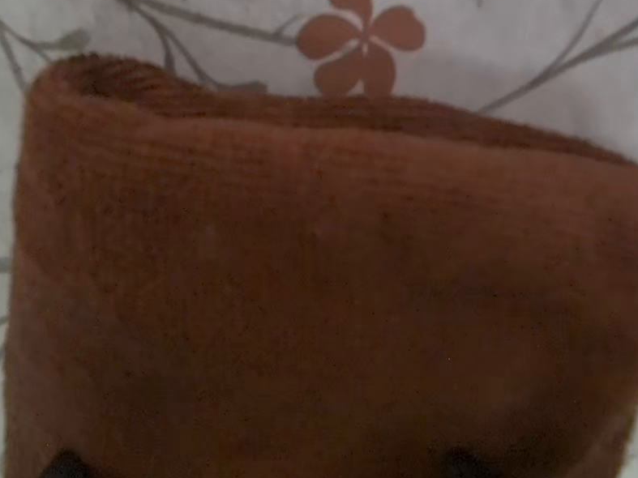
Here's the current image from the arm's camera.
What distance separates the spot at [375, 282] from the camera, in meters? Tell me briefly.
The spot at [375, 282] is at a depth of 0.086 m.
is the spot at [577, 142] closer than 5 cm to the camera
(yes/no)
no
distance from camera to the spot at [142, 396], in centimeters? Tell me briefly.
The depth of the spot at [142, 396] is 8.9 cm.
